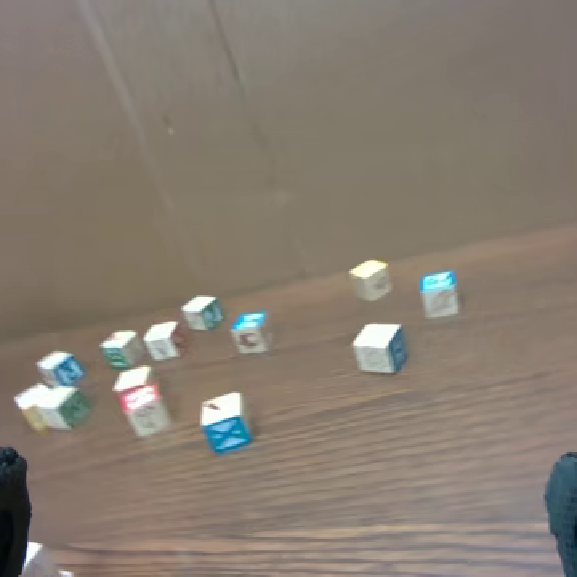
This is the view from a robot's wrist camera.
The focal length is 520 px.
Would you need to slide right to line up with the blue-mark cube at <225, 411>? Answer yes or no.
no
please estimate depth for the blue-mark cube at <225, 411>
40.6 cm, roughly.
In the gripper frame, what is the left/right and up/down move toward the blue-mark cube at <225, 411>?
You'd move 6.0 cm left and 18.6 cm down.
